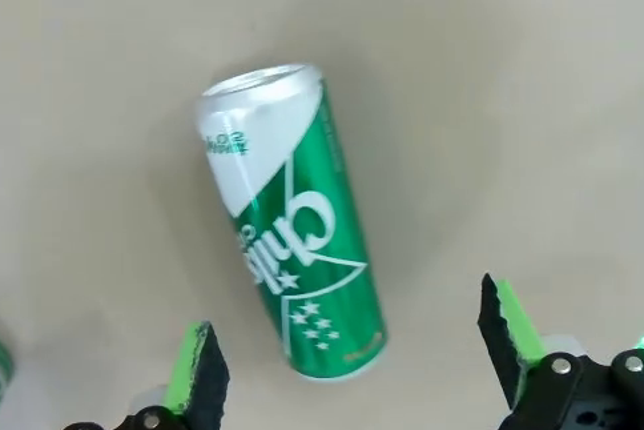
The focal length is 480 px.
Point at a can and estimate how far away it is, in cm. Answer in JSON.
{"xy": [266, 127], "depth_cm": 16.9}
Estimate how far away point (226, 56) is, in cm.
20.4
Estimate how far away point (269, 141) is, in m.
0.170
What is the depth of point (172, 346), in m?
0.252
